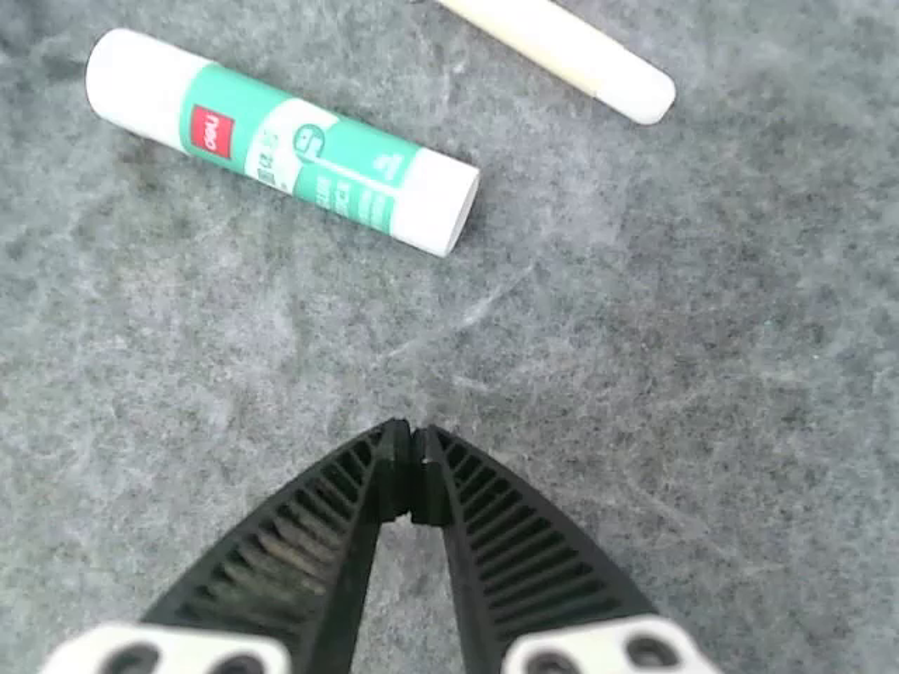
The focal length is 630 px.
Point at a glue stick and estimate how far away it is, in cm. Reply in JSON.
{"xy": [166, 94], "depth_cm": 12.8}
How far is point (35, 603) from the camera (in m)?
0.133
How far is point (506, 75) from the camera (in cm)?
15.0
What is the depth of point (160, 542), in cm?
13.5
